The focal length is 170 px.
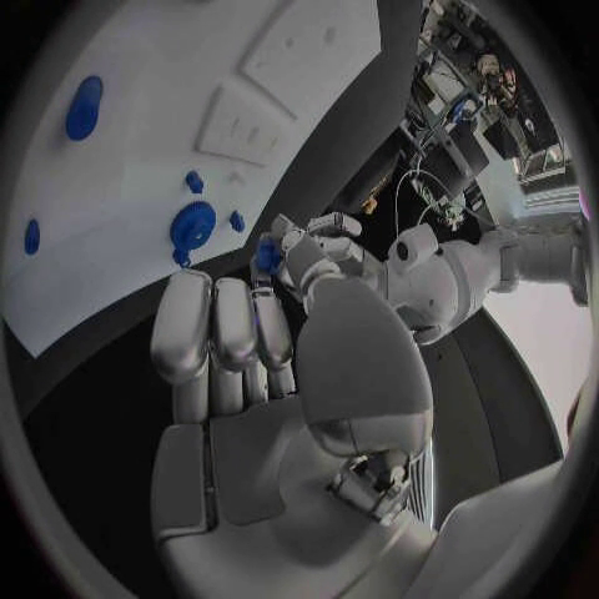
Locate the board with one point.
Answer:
(150, 75)

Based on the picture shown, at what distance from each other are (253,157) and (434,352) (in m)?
2.357

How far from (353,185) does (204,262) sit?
118.2cm

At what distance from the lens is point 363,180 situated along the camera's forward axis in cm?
109.0

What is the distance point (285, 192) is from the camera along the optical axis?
31.2cm

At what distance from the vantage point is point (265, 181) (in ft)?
0.760

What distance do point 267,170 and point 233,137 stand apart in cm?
9.2

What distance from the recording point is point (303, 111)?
159 mm

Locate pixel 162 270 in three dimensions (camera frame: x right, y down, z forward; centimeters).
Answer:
(-18.1, -3.2, 18.8)

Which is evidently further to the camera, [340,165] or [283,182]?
[340,165]

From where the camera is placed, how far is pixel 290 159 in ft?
0.753

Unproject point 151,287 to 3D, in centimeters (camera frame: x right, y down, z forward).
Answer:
(-21.7, -1.4, 19.9)

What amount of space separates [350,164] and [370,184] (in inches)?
38.23

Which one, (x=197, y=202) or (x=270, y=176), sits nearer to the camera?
(x=197, y=202)

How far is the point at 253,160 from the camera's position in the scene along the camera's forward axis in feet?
0.559

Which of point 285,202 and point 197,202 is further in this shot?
point 285,202

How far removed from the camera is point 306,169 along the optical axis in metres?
0.295

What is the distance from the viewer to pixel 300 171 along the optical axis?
28.6 cm
